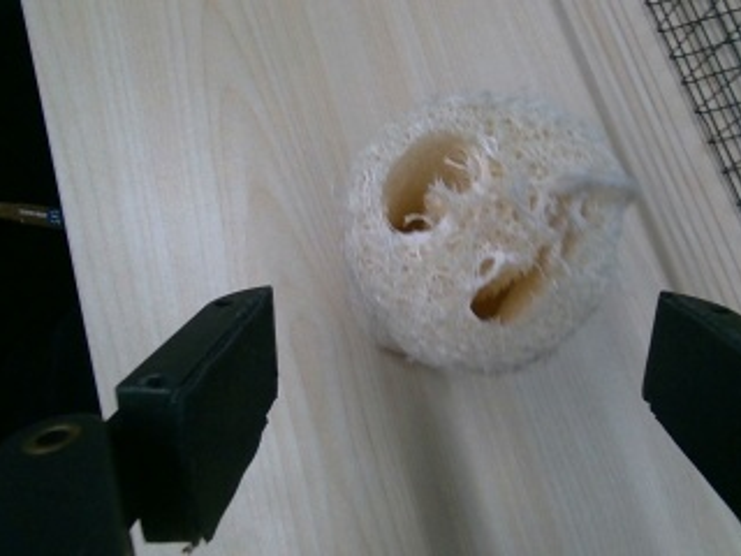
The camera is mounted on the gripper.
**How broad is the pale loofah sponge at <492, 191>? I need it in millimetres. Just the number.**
59

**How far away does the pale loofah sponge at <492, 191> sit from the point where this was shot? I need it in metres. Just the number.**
0.108

